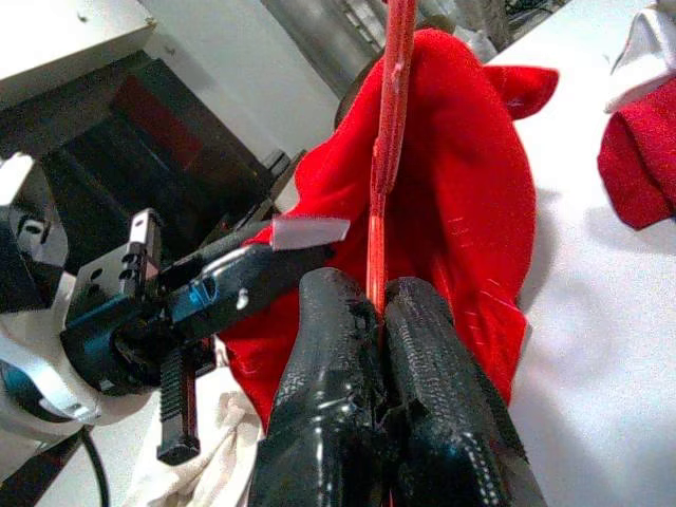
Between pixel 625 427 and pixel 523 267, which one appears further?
pixel 523 267

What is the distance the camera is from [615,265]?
21.2cm

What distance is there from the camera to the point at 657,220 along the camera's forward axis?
21.5 cm

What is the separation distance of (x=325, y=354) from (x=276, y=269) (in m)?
0.097

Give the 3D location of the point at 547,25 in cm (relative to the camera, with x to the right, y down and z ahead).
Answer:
(29.5, -31.5, 59.7)

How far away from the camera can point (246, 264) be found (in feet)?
0.510

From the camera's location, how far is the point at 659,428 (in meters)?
0.151

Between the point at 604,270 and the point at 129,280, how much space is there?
21.9cm

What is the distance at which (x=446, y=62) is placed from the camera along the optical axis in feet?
0.566

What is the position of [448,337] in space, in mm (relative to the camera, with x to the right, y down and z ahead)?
(18, 15, 69)

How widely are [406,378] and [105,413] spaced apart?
145 mm

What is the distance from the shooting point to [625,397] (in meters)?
0.165

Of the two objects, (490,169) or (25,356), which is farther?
(490,169)

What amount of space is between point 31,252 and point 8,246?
10 mm

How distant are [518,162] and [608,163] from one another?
0.084 metres

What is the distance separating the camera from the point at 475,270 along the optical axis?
205 millimetres

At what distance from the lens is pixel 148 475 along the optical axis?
1.039 ft

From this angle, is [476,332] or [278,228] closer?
[278,228]

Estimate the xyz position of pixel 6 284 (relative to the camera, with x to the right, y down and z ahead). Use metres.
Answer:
(-0.101, 0.011, 0.127)

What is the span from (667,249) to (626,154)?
0.057m

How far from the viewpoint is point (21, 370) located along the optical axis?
0.152 meters
